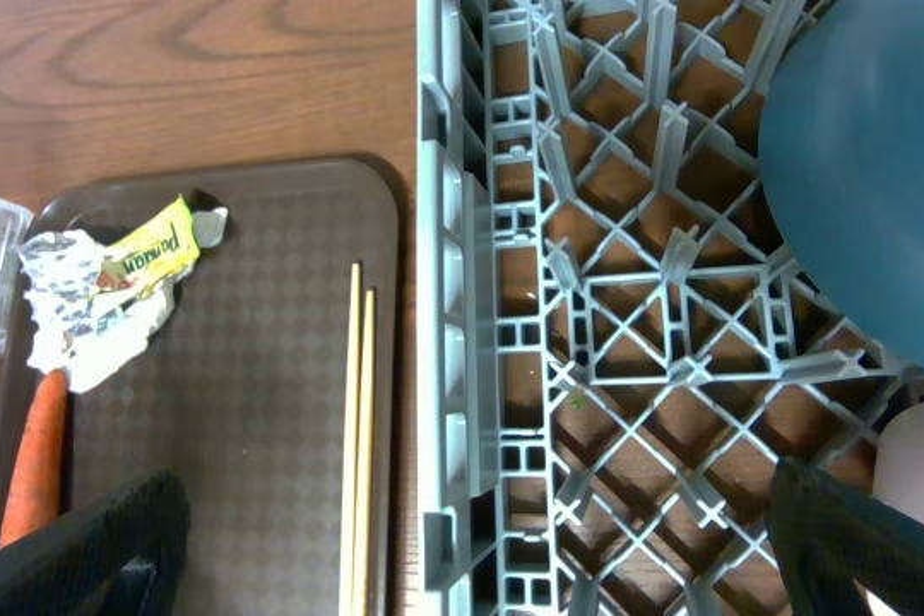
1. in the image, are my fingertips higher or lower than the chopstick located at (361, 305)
lower
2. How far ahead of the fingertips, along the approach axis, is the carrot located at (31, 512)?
~0.195 metres
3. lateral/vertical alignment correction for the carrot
0.296 metres left; 0.200 metres down
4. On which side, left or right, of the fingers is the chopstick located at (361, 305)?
left
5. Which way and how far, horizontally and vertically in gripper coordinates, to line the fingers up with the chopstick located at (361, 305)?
0.078 metres left; 0.074 metres down
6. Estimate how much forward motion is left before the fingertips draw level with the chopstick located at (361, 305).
~0.245 metres
